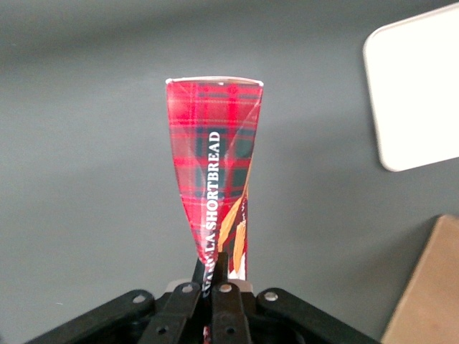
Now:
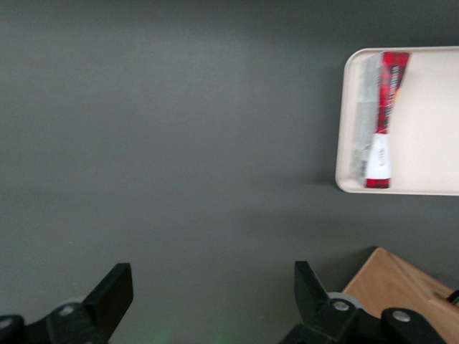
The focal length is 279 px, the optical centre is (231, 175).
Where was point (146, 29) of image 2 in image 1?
[158, 70]
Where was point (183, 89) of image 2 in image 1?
hidden
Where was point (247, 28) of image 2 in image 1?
[257, 40]
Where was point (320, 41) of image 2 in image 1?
[333, 32]
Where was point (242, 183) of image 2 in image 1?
[290, 190]
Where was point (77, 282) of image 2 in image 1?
hidden
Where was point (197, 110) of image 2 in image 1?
hidden
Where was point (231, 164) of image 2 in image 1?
[274, 176]
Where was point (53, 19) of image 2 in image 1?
[66, 87]
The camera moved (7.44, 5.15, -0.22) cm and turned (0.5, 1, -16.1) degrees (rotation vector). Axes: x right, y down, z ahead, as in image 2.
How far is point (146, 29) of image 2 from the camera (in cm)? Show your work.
Match in image 1: (158, 70)
Lens distortion: small
Without the rotation = (158, 70) rotated by (-0.5, -1, 16.1) degrees = (185, 56)
Disparity in x = 185 - 146 = 39 px
Pixels from centre = 185 - 231 = -46 px
Depth = (focal length * move right - pixels from centre * move ahead) / disparity = (279 * 7.44 - (-46) * (-0.22)) / 39 = (2075.76 - 10.12) / 39 = 2065.64 / 39 = 53.0 cm
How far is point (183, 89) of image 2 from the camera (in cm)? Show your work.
Match in image 1: hidden, so can't triangulate
Estimated depth ~ 54.5 cm
